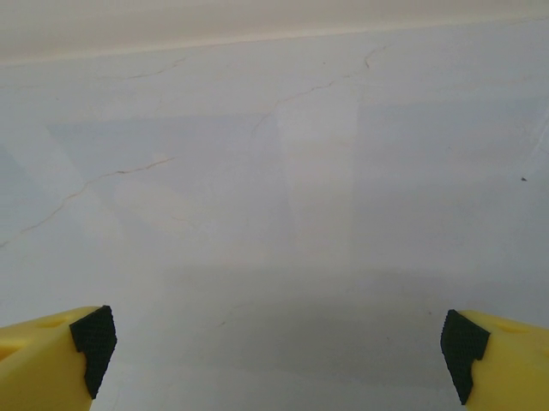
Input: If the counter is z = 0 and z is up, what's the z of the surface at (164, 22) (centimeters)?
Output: About 2.2 cm.
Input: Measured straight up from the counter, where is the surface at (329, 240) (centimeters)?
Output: About 0.0 cm.
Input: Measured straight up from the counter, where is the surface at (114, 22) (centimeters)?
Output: About 2.9 cm.
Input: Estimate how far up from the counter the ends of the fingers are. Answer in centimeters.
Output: About 7.5 cm.
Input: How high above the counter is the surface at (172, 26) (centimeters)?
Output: About 1.5 cm.
